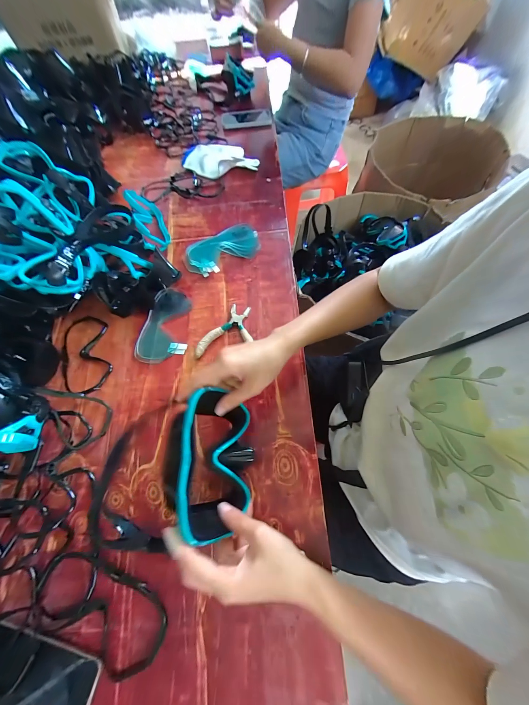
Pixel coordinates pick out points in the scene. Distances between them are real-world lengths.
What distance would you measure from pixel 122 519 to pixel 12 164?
713mm

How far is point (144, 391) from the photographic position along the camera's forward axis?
0.420 metres

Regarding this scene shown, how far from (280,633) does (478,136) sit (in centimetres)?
173.0

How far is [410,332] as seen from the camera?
0.296m

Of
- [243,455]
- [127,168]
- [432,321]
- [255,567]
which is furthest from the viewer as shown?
[127,168]

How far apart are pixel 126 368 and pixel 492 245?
508mm

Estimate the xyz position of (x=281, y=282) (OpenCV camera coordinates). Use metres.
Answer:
(0.034, -0.141, 0.500)

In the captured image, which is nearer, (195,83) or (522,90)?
(195,83)

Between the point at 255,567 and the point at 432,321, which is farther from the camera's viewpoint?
the point at 432,321

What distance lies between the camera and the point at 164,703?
0.864 ft

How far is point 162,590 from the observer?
0.303 meters

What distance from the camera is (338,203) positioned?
812 mm

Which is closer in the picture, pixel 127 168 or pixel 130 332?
pixel 130 332

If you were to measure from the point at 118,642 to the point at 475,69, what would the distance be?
9.110ft

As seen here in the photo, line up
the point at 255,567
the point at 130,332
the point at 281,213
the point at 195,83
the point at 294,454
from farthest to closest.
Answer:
the point at 195,83 → the point at 281,213 → the point at 130,332 → the point at 294,454 → the point at 255,567

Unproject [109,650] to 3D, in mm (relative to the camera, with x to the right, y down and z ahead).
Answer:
(-178, 341, 283)

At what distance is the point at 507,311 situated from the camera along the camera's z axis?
7.60 inches

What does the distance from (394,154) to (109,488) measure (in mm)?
1471

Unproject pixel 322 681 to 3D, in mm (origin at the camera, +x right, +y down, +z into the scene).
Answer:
(62, 351, 264)

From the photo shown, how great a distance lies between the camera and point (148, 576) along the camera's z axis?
1.011 ft

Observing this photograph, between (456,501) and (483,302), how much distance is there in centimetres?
16.9

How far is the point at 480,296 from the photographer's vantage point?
0.707 feet

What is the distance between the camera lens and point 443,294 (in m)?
0.255
